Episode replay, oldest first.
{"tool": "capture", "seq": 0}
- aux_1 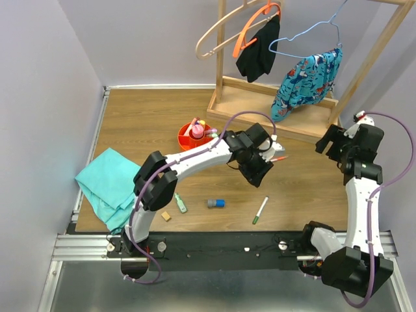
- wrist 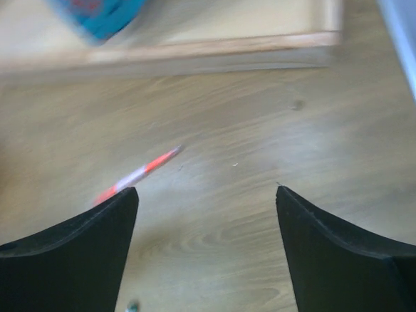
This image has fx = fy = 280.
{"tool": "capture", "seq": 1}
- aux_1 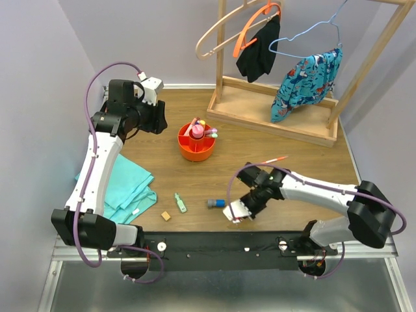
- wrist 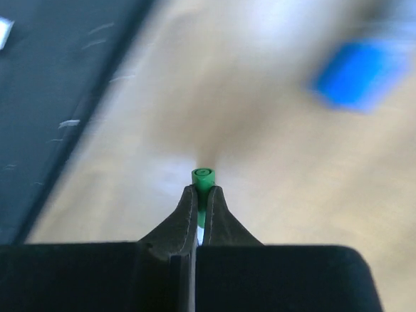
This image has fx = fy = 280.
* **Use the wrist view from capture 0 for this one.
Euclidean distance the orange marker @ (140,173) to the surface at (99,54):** 15.5 centimetres
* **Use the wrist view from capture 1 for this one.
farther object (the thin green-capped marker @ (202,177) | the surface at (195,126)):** the surface at (195,126)
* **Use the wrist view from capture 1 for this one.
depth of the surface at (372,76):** 13.5 centimetres
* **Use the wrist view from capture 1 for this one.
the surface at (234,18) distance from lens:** 14.7 centimetres
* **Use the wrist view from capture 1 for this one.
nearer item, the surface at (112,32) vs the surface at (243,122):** the surface at (112,32)
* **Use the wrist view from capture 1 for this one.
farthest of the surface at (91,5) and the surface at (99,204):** the surface at (99,204)
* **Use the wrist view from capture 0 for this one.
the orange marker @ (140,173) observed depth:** 37.2 centimetres
